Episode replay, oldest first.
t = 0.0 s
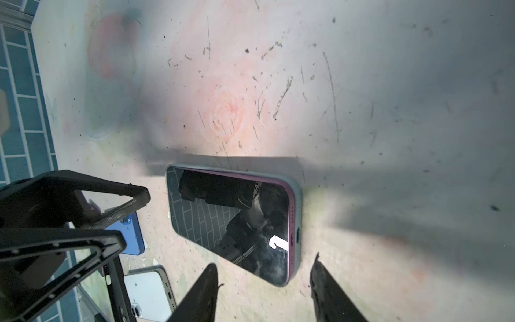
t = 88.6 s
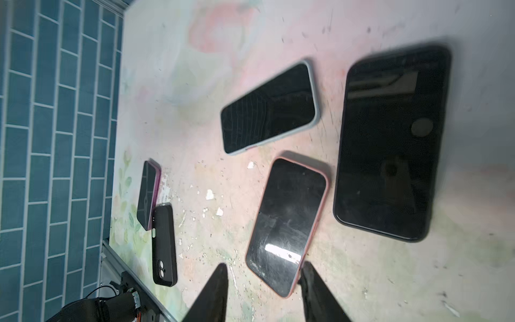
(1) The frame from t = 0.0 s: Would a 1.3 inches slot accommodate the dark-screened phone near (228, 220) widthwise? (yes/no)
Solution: no
